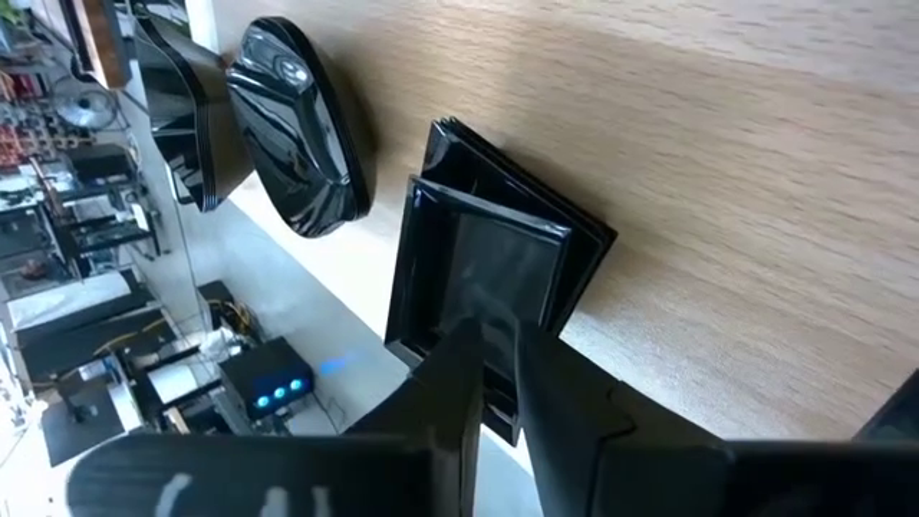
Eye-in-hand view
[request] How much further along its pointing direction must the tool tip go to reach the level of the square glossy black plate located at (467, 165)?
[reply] 4.2 centimeters.
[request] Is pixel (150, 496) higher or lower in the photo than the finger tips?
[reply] Lower.
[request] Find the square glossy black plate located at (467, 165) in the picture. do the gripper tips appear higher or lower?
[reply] Lower.
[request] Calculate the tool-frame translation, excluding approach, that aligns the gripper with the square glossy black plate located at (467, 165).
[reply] Left 0.9 centimeters, up 3.5 centimeters.
